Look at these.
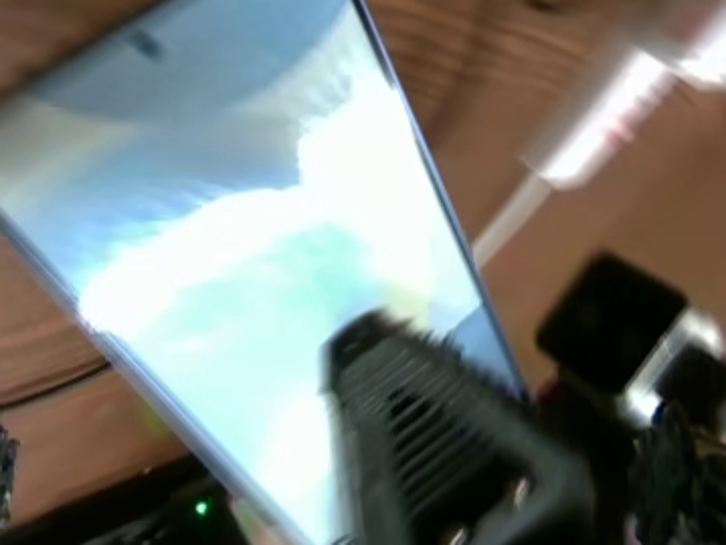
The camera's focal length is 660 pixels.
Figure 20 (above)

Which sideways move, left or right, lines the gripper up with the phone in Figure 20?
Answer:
left
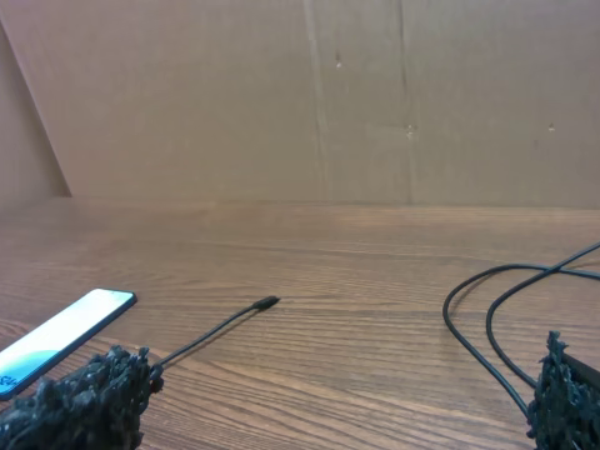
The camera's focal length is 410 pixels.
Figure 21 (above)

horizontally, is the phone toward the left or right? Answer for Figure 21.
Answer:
left
